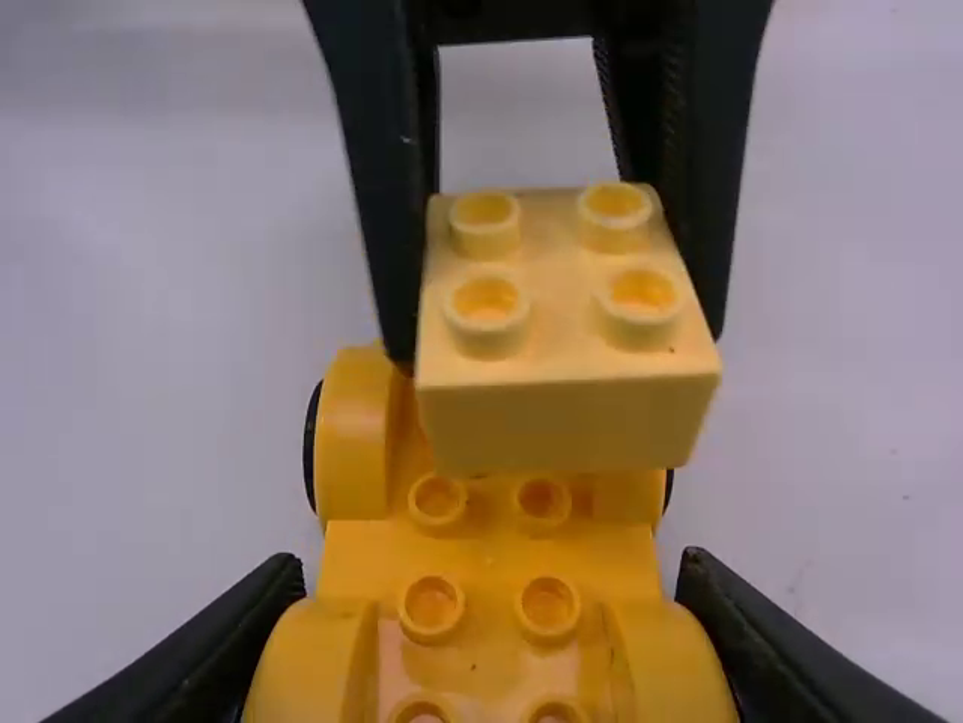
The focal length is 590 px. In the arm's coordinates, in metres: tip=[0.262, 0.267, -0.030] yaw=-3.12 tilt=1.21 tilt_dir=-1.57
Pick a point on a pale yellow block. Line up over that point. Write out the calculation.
Pale yellow block: at (563, 323)
Where the gripper would land: (487, 585)
Error right in the picture ≈ 0.007 m
Error up in the picture ≈ 0.009 m
Picture right, in the arm's axes = (cos(yaw), sin(yaw)) = (cos(-3.12), sin(-3.12)) = (-1.000, -0.022)
Picture up, in the arm's axes = (-sin(yaw), cos(yaw)) = (0.022, -1.000)
Move = error right × picture right + error up × picture up = 0.007 × (-1.000, -0.022) + 0.009 × (0.022, -1.000) = (-0.007, -0.009) m
Goal = tip + move = (0.262, 0.267) + (-0.007, -0.009) = (0.255, 0.258) m
Distance to move = √((-0.007)² + (-0.009)²) = 0.011 m
Lined up before the move (within 0.02 m)? 0.011 < 0.02, so yes
